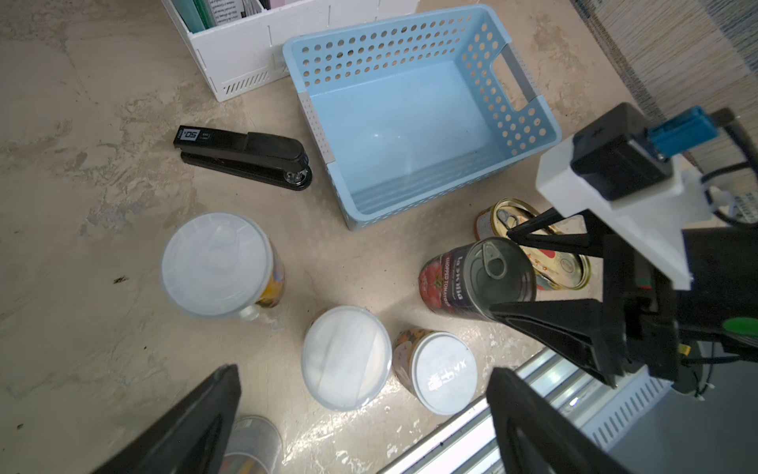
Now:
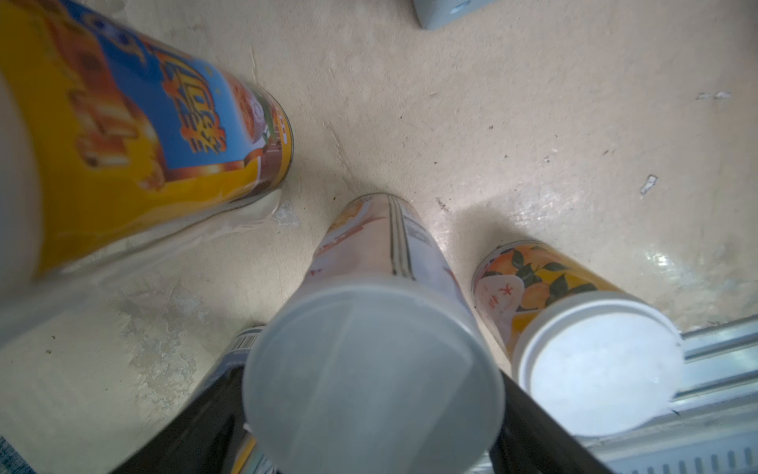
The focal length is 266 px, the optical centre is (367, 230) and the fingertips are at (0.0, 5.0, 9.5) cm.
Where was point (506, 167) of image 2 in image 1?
[395, 288]
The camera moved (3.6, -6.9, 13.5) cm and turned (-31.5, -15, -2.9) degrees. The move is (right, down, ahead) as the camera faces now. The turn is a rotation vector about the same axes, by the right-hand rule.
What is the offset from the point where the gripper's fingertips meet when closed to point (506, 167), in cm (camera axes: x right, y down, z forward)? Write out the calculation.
Match in image 1: (395, 288)
Lens distortion: small
Corrected for the turn = (395, 288) rotated by (31.5, 15, 2.9) degrees = (474, 139)
Shift in x = 474 - 506 = -32 px
Pixels from centre = 474 - 367 = 107 px
Depth = (focal length · move right - pixels from centre · move ahead) / shift = (266 · 3.6 - 107 · 13.5) / (-32) = (957.6 - 1444.5) / (-32) = -486.9 / (-32) = 15.2 cm
Right of the camera ≈ 8.0 cm
Down from the camera ≈ -3.4 cm
From the fingertips = (right, down, depth) - fingertips = (8.0, -3.4, 15.2) - (0.0, 5.0, 9.5) = (8.0, -8.4, 5.7) cm
Would closing now pinch that exact spot? no
